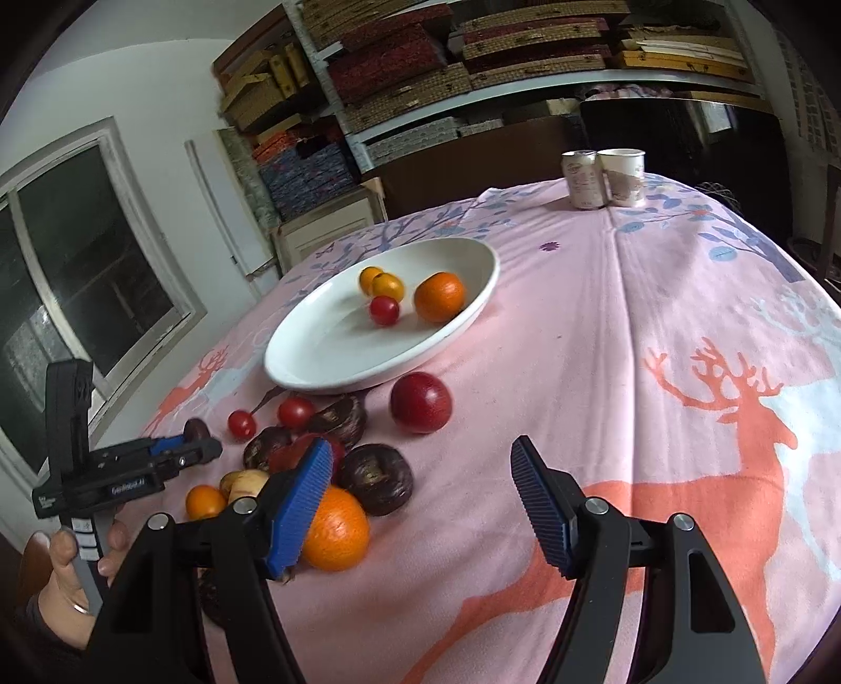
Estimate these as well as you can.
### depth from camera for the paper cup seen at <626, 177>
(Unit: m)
0.342 m from the camera.

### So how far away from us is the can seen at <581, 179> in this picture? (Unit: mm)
The camera is 386 mm from the can seen at <581, 179>.

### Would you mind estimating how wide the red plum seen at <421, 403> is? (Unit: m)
About 0.039 m.

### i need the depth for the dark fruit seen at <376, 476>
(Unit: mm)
It's about 164 mm away.

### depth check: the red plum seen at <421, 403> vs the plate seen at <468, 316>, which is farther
The plate lies farther out.

